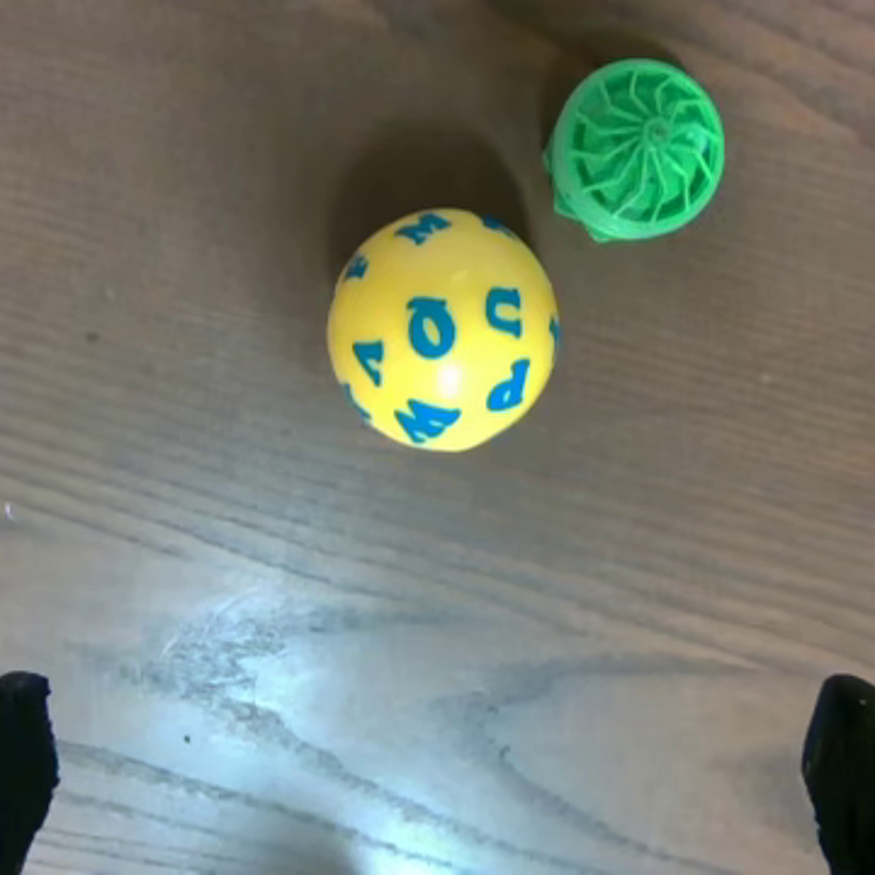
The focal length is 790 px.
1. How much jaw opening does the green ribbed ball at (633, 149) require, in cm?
Looks like 5.2 cm.
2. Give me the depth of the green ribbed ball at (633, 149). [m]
Maybe 0.228 m.
